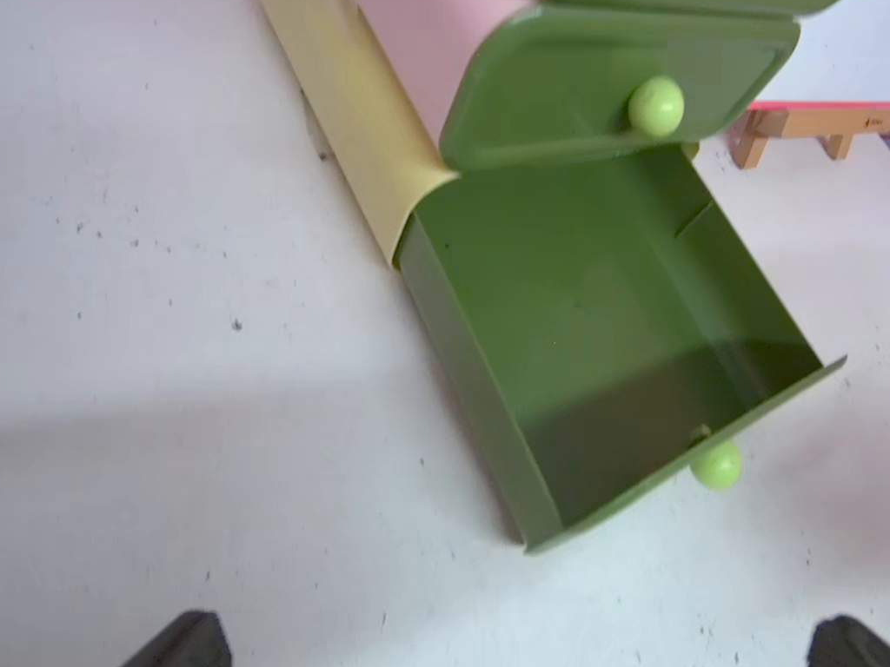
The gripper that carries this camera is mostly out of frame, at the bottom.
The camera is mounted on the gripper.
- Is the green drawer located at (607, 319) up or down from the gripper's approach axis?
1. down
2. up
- 1.
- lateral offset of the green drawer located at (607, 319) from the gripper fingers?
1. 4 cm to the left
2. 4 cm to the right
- 2.
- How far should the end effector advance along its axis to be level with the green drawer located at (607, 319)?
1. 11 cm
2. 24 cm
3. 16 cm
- 2.
